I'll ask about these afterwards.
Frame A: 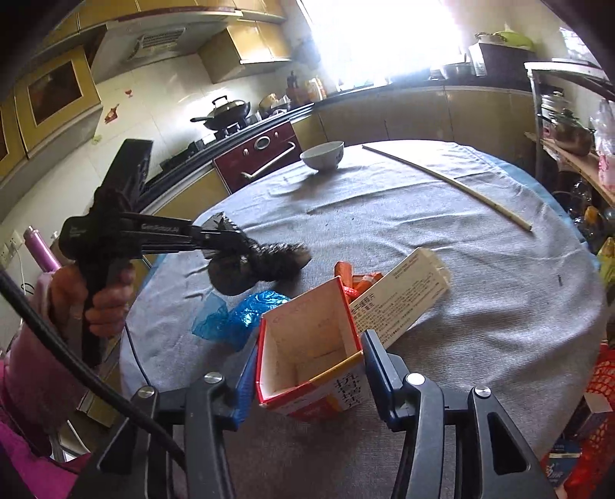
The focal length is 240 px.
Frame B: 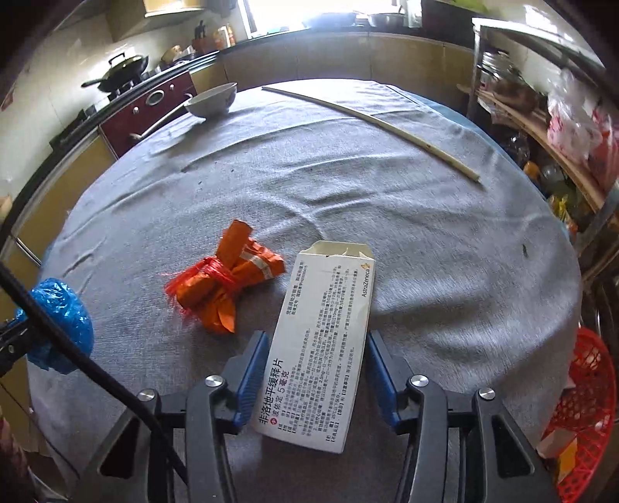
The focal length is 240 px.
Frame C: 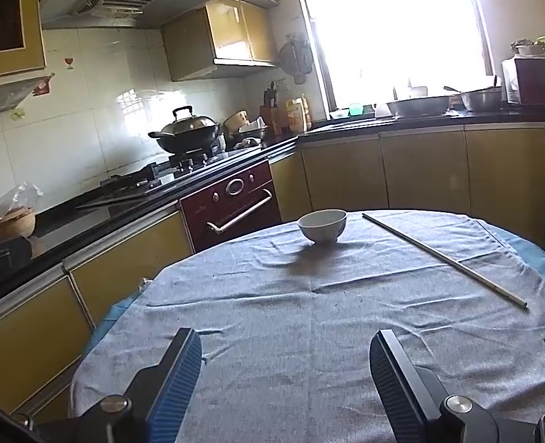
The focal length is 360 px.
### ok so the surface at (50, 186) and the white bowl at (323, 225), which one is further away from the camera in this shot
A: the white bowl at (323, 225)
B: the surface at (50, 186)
B: the surface at (50, 186)

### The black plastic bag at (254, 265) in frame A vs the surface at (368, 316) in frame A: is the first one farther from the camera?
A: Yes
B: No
A: Yes

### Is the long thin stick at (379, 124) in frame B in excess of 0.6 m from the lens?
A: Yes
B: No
B: No

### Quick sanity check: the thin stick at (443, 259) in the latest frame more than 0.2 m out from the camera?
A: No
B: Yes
B: Yes

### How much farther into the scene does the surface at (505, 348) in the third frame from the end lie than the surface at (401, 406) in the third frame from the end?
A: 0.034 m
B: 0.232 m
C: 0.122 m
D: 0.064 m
D: 0.064 m

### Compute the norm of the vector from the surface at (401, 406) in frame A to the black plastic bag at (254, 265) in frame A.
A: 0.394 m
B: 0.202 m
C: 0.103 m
B: 0.202 m

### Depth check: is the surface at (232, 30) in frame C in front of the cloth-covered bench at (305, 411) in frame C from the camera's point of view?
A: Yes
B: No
B: No

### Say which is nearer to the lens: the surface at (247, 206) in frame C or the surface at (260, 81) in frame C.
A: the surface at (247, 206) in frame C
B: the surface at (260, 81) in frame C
A: the surface at (247, 206) in frame C

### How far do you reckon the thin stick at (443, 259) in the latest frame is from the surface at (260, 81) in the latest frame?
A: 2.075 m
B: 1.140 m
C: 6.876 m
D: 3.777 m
A: 2.075 m

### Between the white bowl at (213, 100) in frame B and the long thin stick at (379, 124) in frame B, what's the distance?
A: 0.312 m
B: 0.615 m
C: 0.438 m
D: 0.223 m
A: 0.312 m

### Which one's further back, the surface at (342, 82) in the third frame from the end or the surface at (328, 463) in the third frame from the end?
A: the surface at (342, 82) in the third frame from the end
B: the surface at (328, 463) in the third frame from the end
A: the surface at (342, 82) in the third frame from the end

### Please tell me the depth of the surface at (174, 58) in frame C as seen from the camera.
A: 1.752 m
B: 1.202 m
A: 1.752 m

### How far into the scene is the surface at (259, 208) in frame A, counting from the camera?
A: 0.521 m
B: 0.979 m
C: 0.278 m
A: 0.521 m

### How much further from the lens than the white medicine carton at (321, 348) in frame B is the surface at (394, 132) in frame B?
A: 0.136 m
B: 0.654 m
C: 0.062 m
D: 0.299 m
A: 0.136 m

